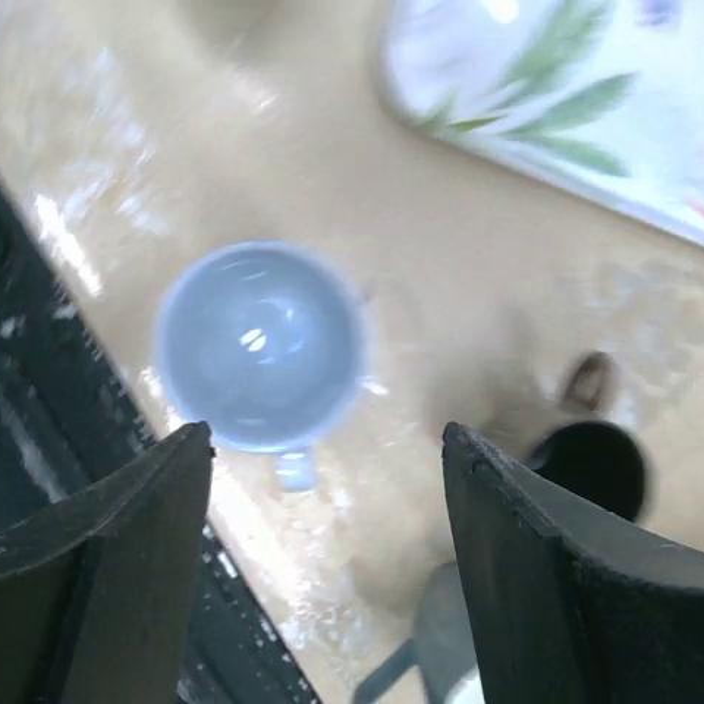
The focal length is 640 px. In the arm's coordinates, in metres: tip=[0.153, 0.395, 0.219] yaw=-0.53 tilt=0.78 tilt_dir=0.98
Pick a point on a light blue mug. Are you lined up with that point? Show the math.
Light blue mug: pixel (258, 345)
Spot straight below the gripper: (307, 410)
Error right in the picture ≈ -0.023 m
Error up in the picture ≈ 0.027 m
Picture right, in the arm's axes = (cos(yaw), sin(yaw)) = (cos(-0.53), sin(-0.53)) = (0.863, -0.506)
Picture up, in the arm's axes = (-sin(yaw), cos(yaw)) = (0.506, 0.863)
Move = error right × picture right + error up × picture up = -0.023 × (0.863, -0.506) + 0.027 × (0.506, 0.863) = (-0.006, 0.035) m
New position = tip + move = (0.153, 0.395) + (-0.006, 0.035) = (0.147, 0.430) m
Length of the move = √((-0.006)² + 0.035²) = 0.036 m
Lined up (within 0.02 m)? 0.036 ≥ 0.02, so no
